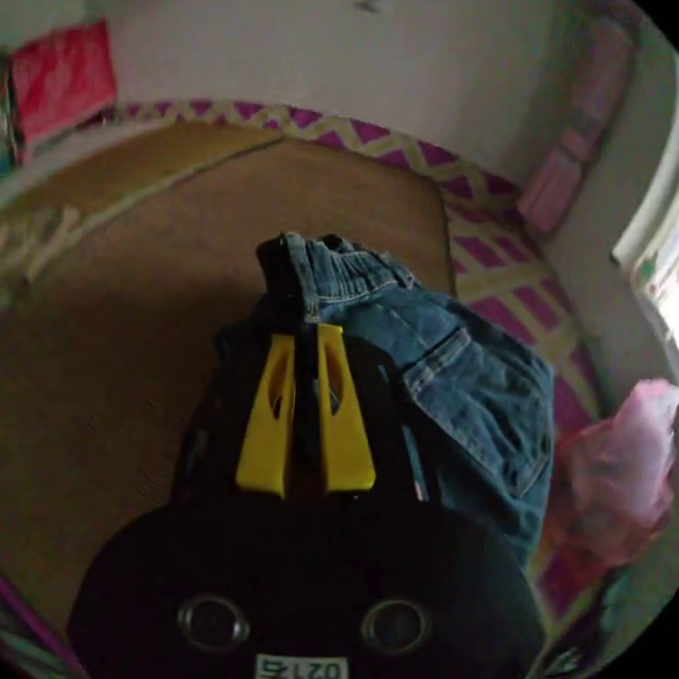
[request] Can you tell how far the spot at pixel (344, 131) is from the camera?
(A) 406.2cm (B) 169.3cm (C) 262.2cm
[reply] (B)
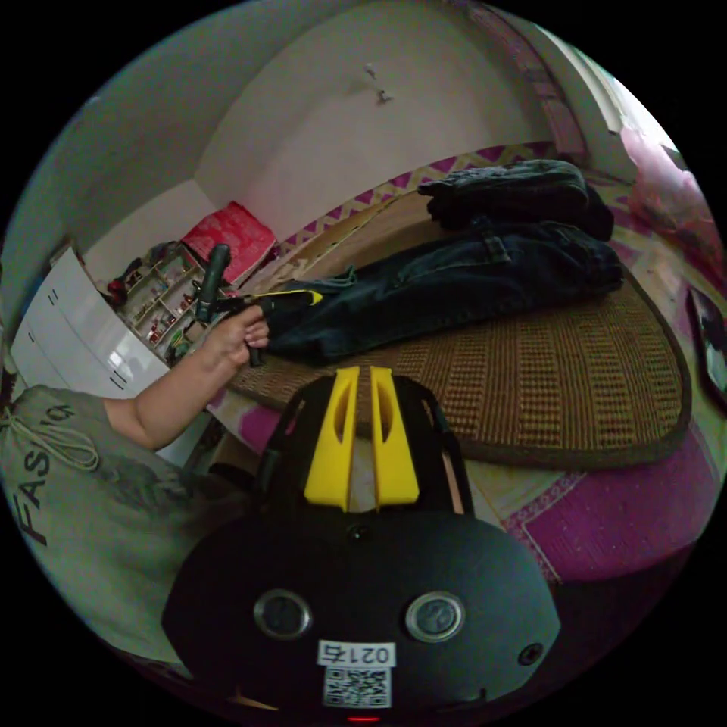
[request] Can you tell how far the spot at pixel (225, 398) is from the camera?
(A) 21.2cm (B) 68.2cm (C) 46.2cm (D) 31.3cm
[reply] (B)
